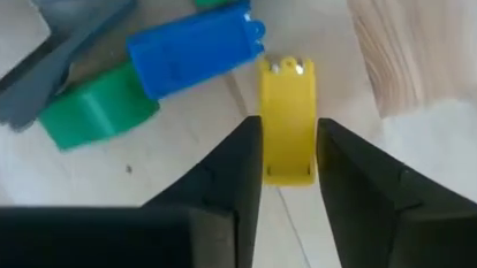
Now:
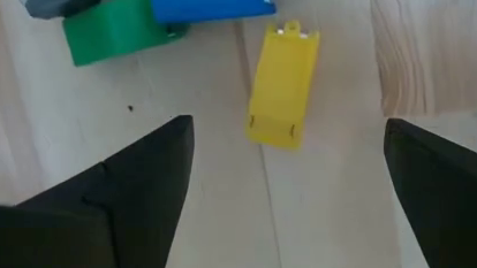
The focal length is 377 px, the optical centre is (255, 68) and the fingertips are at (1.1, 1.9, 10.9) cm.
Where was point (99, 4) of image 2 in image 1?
[70, 82]
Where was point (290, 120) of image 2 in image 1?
[305, 160]
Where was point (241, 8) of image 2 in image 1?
[232, 59]
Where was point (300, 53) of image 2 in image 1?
[301, 91]
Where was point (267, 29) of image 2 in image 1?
[262, 70]
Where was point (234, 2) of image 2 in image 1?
[224, 56]
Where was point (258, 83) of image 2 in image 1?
[266, 130]
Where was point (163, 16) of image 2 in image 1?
[153, 89]
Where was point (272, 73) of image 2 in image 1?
[278, 117]
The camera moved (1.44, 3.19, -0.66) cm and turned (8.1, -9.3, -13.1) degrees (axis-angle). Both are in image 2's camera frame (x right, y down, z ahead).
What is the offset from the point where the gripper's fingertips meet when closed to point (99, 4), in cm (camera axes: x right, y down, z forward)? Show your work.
In image 1: (70, 82)
Lens distortion: small
Without the rotation = (70, 82) rotated by (-8.1, 9.3, 13.1) degrees = (135, 100)
Parallax in y = 100 − 4 = 96 px
Pixels from centre = 100 − 68 = 32 px
Depth = (focal length × move down − pixels from centre × move ahead) / parallax = (377 × 3.19 − 32 × (-0.66)) / 96 = (1202.63 − (-21.12)) / 96 = 1223.75 / 96 = 12.7 cm
Right of the camera = (x − centre x) × depth / focal length = (99 − 255) × 12.7 / 377 = -5.3 cm
Down from the camera = (y − centre y) × depth / focal length = (4 − 68) × 12.7 / 377 = -2.2 cm
From the fingertips = (right, down, depth) − fingertips = (-5.3, -2.2, 12.7) − (1.1, 1.9, 10.9) = (-6.4, -4.1, 1.8) cm
Is that point where the fingertips would close? no
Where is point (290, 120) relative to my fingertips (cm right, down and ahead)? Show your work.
In image 1: (305, 160)
Lens distortion: small
Without the rotation = (305, 160) rotated by (-8.1, 9.3, 13.1) degrees = (342, 240)
Parallax in y = 240 − 120 = 120 px
Pixels from centre = 240 − 68 = 172 px
Depth = (focal length × move down − pixels from centre × move ahead) / parallax = (377 × 3.19 − 172 × (-0.66)) / 120 = (1202.63 − (-113.52)) / 120 = 1316.15 / 120 = 11.0 cm
Right of the camera = (x − centre x) × depth / focal length = (290 − 255) × 11.0 / 377 = 1.0 cm
Down from the camera = (y − centre y) × depth / focal length = (120 − 68) × 11.0 / 377 = 1.5 cm
From the fingertips = (right, down, depth) − fingertips = (1.0, 1.5, 11.0) − (1.1, 1.9, 10.9) = (-0.1, -0.4, 0.1) cm
Is that point where the fingertips would close? yes
